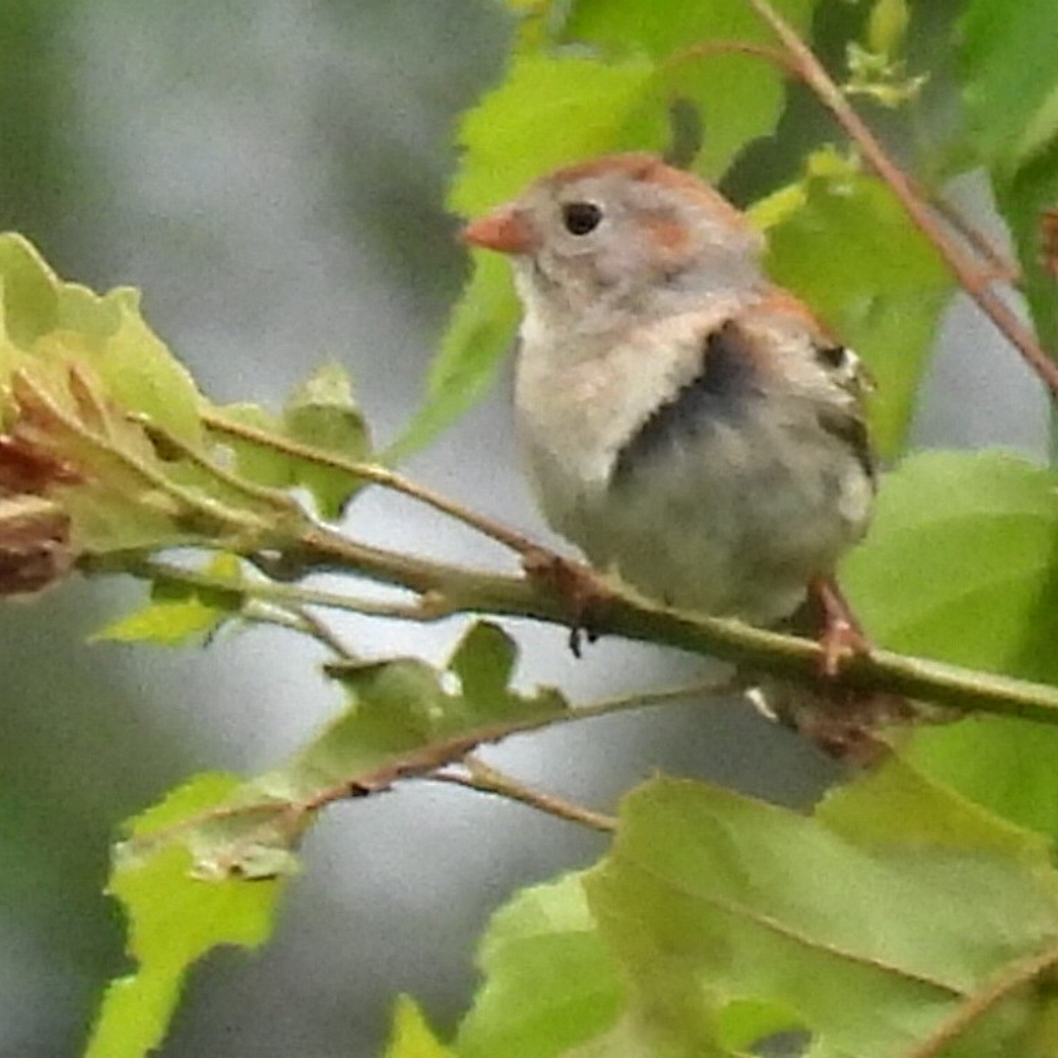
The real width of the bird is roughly 47 millimeters.
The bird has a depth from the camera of 563 millimeters.
